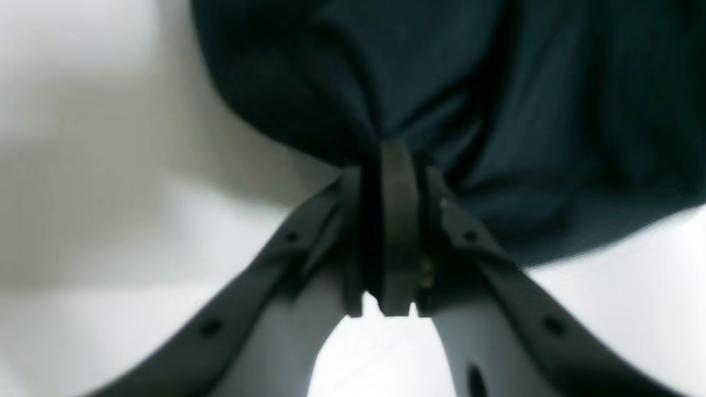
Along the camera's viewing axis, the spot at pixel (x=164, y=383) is 0.06 meters out.
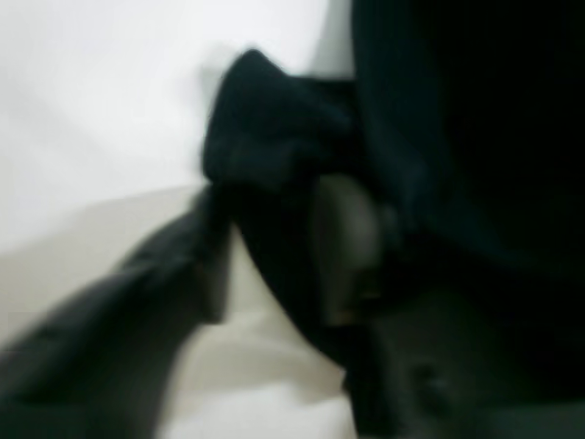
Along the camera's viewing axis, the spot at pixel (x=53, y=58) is 0.10 meters out.
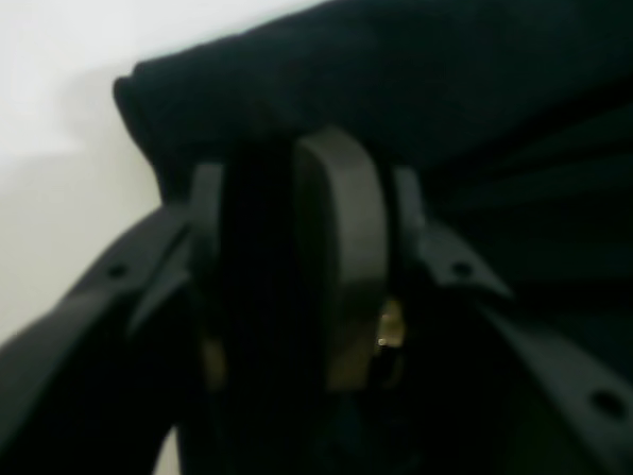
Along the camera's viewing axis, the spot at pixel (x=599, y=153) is 0.13 meters out.
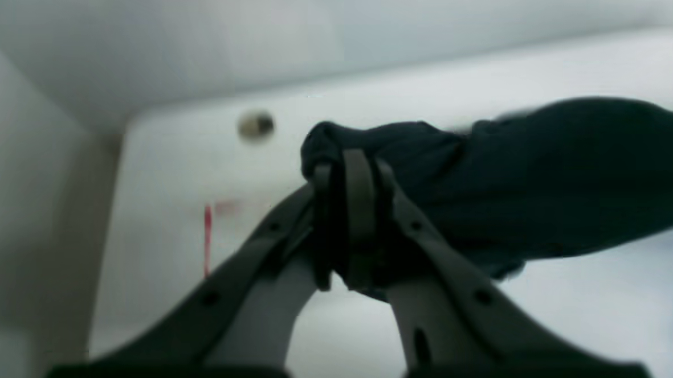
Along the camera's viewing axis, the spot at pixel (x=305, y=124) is 0.51 meters out.
